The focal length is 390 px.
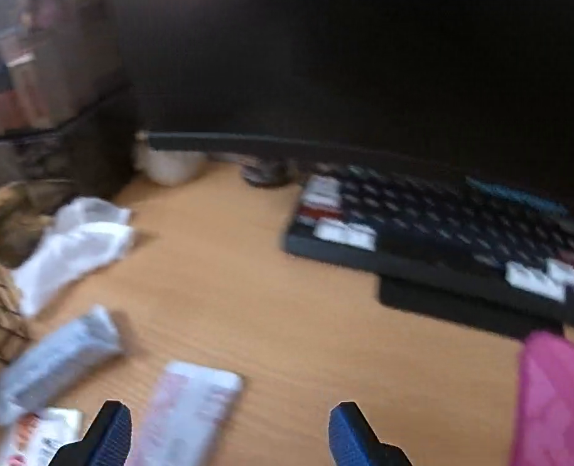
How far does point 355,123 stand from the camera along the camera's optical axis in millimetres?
236

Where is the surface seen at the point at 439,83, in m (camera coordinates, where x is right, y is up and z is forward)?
(0.089, 0.089, 0.200)

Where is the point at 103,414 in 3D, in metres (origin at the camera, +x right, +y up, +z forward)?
(-0.054, -0.053, 0.097)

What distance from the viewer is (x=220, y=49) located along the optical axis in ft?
0.76

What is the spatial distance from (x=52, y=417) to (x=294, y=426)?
0.17 meters

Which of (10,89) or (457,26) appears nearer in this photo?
(457,26)

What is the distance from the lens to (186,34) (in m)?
0.23

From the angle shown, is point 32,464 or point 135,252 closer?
point 32,464

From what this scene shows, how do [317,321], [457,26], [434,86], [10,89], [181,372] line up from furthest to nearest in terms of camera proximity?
[10,89] > [317,321] > [181,372] > [434,86] > [457,26]

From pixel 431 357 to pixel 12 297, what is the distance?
1.245 feet

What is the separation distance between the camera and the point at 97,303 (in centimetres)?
30.1

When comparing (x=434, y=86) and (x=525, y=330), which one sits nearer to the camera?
(x=434, y=86)

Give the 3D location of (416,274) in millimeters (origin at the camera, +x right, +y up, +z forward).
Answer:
(104, -30, 296)

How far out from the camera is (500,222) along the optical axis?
0.32 meters

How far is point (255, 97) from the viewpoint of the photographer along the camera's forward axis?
24.6cm

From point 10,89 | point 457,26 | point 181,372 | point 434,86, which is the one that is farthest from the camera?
point 10,89

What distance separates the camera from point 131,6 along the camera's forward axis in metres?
0.22

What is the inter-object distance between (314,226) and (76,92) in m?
0.28

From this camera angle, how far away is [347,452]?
0.310ft

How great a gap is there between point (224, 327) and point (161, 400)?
0.07 m

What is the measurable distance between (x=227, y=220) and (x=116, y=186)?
6.34 inches

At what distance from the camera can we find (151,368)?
249mm

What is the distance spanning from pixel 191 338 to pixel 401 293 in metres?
0.17
